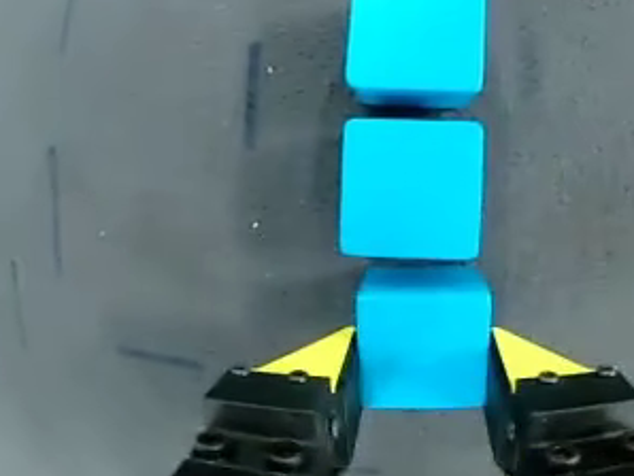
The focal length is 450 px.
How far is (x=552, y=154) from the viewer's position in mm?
112

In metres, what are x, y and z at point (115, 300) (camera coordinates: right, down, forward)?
(-0.073, 0.024, 0.150)

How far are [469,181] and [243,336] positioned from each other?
3.42 inches

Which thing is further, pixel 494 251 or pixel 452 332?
pixel 494 251

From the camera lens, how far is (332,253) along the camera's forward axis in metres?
0.130

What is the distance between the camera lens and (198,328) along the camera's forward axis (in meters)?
0.143

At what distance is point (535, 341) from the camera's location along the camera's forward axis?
12.1cm

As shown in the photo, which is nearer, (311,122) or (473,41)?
(473,41)

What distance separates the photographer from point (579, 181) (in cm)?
11.1

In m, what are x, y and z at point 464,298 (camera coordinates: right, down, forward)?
(0.031, 0.013, 0.091)

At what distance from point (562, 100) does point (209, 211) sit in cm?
11.0

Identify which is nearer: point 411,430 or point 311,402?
point 311,402

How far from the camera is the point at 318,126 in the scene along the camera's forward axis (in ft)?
0.409

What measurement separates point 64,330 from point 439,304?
0.484 feet

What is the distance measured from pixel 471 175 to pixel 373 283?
3.2 centimetres

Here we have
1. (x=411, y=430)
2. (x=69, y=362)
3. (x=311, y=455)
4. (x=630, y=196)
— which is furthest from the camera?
(x=69, y=362)

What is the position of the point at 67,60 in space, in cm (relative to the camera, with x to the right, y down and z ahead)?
(-9.9, -6.0, 14.2)

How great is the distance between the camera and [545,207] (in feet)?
0.375

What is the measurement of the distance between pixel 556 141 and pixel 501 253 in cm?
3.6

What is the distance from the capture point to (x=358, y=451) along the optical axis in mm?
139

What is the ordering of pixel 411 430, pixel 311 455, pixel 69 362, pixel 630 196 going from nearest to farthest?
pixel 311 455 → pixel 630 196 → pixel 411 430 → pixel 69 362

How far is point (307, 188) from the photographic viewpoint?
0.128 metres

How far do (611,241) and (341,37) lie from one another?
10.1 cm
